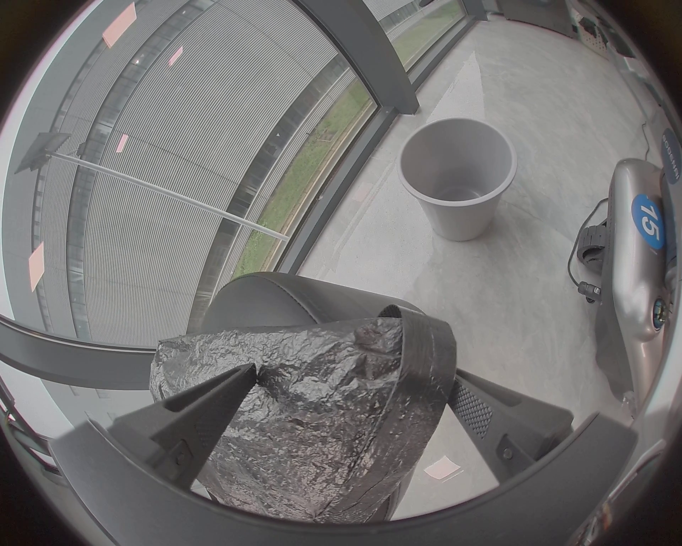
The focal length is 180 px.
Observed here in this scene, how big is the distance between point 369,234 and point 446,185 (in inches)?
11.21

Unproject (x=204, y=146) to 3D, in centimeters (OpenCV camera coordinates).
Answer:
(-42.0, -39.0, 41.4)

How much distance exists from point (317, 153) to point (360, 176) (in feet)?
0.632

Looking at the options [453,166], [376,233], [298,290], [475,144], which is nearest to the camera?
[298,290]

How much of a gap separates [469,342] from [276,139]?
0.857 m

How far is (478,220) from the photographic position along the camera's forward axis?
316mm

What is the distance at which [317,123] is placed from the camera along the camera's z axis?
0.573 metres

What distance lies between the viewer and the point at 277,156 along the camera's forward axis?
0.575m

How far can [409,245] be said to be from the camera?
0.528m

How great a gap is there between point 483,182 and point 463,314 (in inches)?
13.48

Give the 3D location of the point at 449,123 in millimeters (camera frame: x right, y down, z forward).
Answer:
(227, -314, 282)

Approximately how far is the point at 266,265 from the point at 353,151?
23.96 inches

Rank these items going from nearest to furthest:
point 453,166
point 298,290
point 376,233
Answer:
point 298,290 → point 453,166 → point 376,233

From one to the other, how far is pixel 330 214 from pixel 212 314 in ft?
1.915

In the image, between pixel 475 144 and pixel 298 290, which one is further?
pixel 475 144

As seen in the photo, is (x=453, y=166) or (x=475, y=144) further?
(x=453, y=166)

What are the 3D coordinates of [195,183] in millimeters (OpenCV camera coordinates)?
(-466, -288, 458)

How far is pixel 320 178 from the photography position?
2.253 ft

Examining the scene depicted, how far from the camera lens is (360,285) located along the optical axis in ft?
1.961

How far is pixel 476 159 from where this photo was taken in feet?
1.072

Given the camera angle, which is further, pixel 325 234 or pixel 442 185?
pixel 325 234

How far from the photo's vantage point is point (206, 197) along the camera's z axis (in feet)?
1.644

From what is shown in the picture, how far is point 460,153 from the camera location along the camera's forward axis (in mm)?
340
